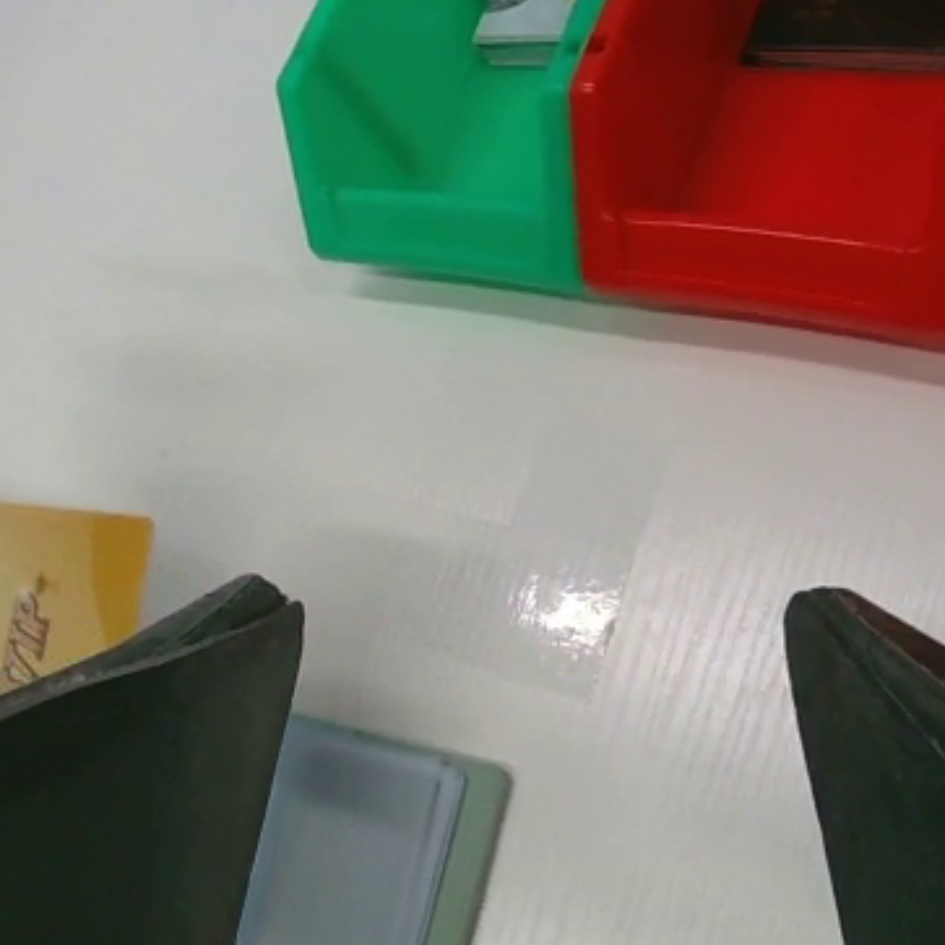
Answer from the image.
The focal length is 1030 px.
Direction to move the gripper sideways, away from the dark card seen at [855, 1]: left.
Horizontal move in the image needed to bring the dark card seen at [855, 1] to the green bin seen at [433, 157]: left.
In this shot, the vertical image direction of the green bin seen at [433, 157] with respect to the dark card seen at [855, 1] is down.
